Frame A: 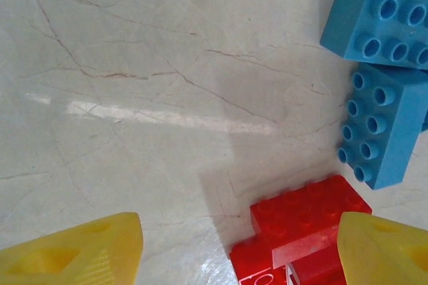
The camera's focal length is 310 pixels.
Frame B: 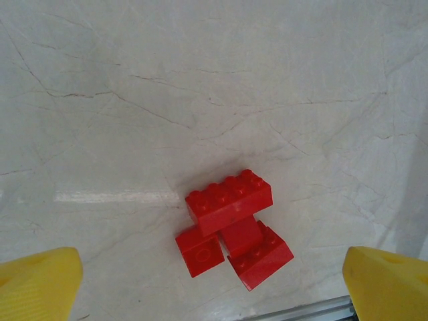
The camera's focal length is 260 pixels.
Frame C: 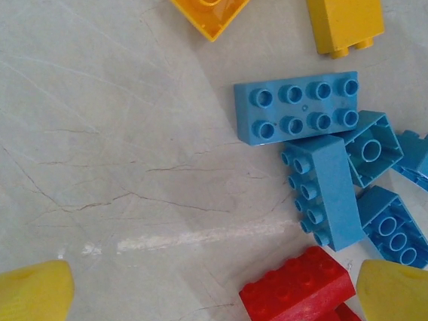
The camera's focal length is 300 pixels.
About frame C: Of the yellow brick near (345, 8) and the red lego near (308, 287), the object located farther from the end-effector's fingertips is the yellow brick.
